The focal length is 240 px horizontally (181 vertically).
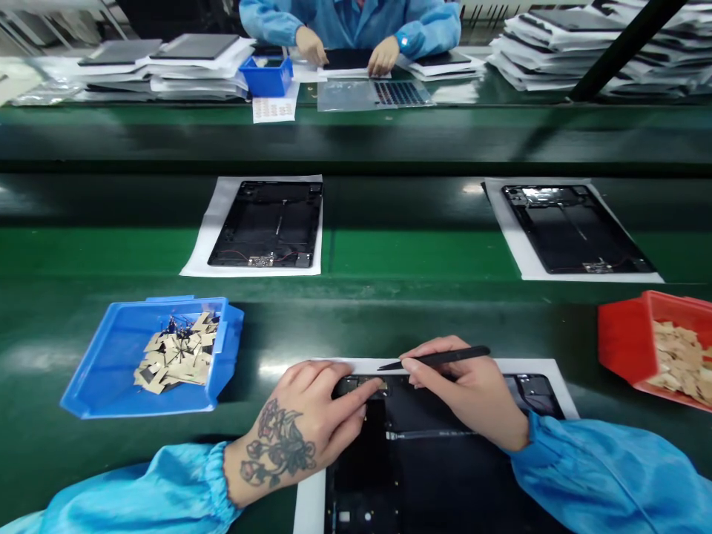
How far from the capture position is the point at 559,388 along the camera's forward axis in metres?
0.268

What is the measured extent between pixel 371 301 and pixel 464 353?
5.29 inches

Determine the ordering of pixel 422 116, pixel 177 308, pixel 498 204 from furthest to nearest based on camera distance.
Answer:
1. pixel 422 116
2. pixel 498 204
3. pixel 177 308

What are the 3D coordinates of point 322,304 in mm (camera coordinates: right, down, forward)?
(-45, 68, 314)

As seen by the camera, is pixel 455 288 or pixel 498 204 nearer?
pixel 455 288

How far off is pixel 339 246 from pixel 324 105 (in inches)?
21.23

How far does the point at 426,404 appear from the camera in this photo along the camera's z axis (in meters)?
0.254

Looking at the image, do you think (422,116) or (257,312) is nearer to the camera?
(257,312)

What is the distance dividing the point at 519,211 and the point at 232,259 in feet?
1.630

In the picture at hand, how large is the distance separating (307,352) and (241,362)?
0.257ft

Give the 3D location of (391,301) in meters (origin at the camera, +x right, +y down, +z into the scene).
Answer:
(0.047, 0.061, 0.319)

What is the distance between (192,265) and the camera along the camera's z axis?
1.121ft

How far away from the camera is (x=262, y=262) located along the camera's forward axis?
0.353 m

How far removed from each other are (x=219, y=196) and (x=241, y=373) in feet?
1.280

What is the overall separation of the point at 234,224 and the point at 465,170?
1.322 metres

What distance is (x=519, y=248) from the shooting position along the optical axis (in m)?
0.384

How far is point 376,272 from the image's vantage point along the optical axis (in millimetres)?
351

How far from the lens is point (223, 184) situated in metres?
0.442

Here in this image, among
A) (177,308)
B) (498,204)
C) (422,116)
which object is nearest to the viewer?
(177,308)

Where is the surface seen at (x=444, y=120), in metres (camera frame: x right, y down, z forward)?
(0.292, -0.640, 0.781)

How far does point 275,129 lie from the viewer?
711mm

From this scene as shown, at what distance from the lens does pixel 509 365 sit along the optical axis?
280 mm
